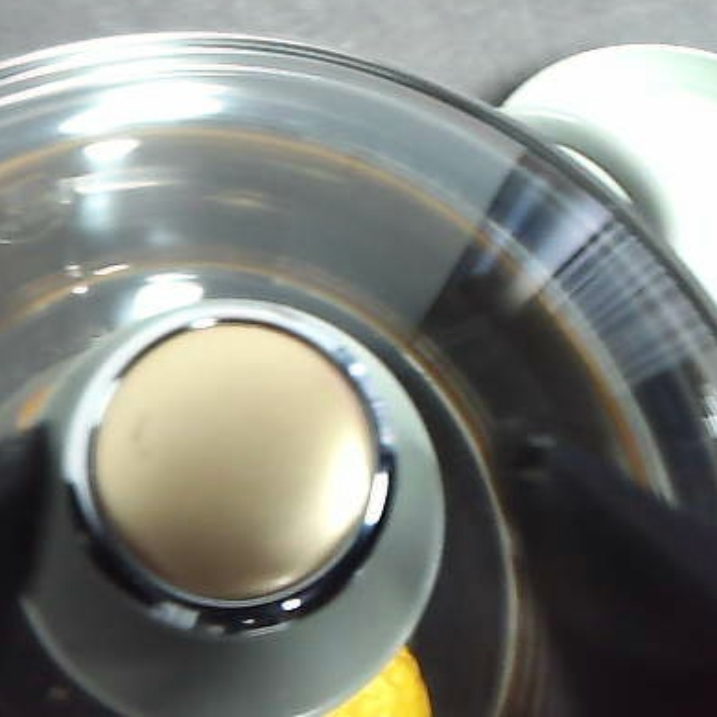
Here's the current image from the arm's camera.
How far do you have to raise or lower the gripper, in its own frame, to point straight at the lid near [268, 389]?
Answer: 1.3 centimeters up.
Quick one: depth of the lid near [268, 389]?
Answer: ~12.3 centimeters.
